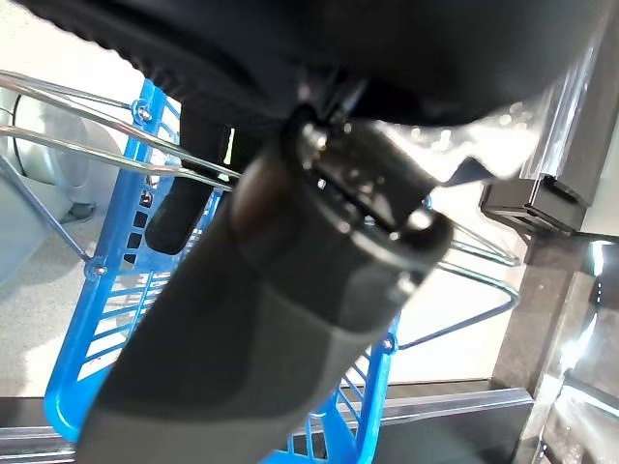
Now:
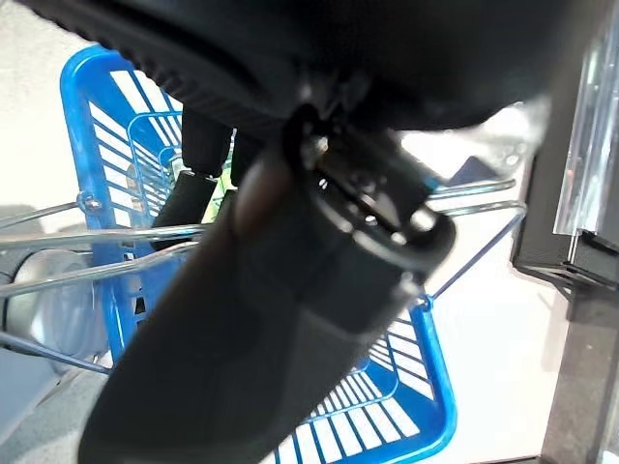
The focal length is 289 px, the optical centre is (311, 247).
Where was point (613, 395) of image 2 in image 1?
[558, 328]
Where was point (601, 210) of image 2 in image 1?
[563, 157]
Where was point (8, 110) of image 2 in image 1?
out of view
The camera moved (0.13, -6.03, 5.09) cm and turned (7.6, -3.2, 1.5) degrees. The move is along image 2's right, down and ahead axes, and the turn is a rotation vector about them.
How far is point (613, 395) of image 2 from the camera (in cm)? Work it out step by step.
Same point in image 1: (558, 328)
Lens distortion: too large to triangulate
Depth ≈ 76.7 cm
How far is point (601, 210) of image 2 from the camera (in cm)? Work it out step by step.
Same point in image 1: (563, 157)
Lens distortion: small
Corrected for the turn = (563, 157) rotated by (-7.6, 3.2, -1.5) degrees = (581, 187)
Parallax in y = 187 - 210 = -23 px
Pixels from centre = 187 - 247 = -60 px
Depth = (focal length * move down - pixels from centre * move ahead) / parallax = (289 * (-6.03) - (-60) * 5.09) / (-23) = (-1742.67 - (-305.4)) / (-23) = -1437.27 / (-23) = 62.5 cm
